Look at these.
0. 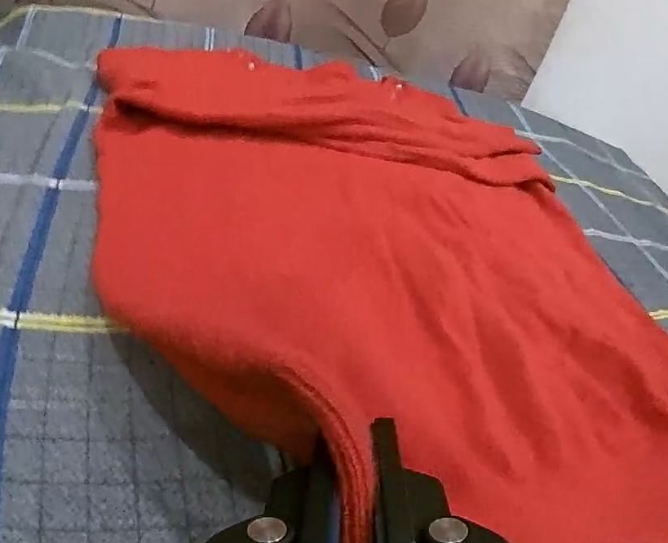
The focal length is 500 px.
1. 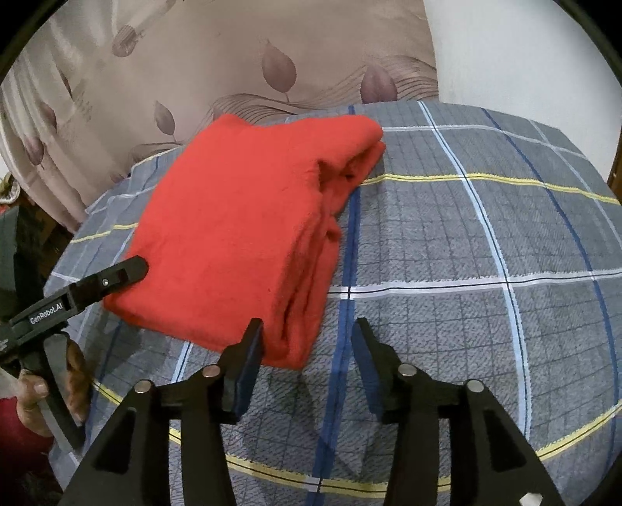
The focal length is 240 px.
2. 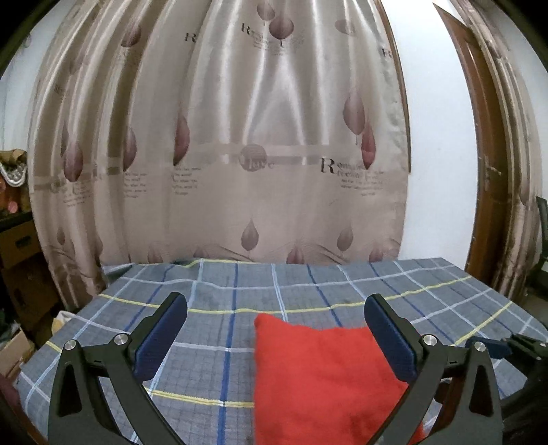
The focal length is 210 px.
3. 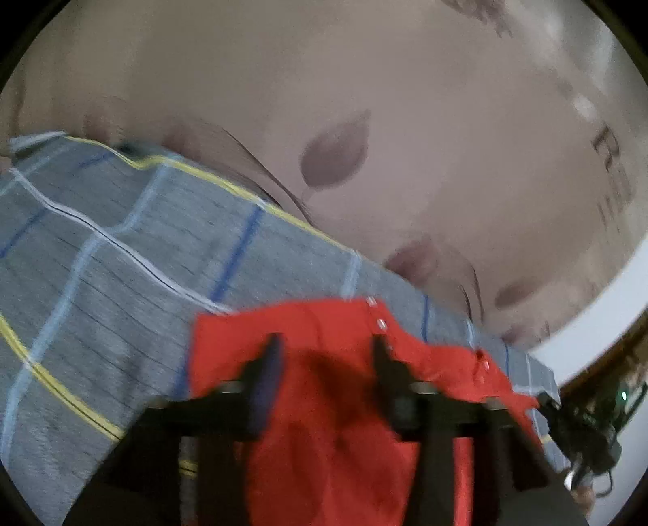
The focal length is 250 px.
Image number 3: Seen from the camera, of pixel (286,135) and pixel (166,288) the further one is pixel (286,135).
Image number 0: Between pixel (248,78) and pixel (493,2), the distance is 0.37 meters.
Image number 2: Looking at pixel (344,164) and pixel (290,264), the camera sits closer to pixel (344,164).
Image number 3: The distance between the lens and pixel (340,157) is 0.21 meters.
